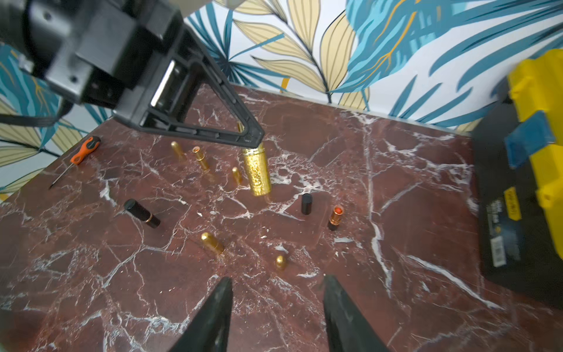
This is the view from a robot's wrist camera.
object width the gold glitter-coated cylindrical lipstick tube ... 0.7 inches
sensor-to-gold glitter-coated cylindrical lipstick tube distance ... 6.5 inches
longest extent of the gold glitter-coated cylindrical lipstick tube ... 1.6 inches
the small rounded gold cap camera distance ... 12.5 inches
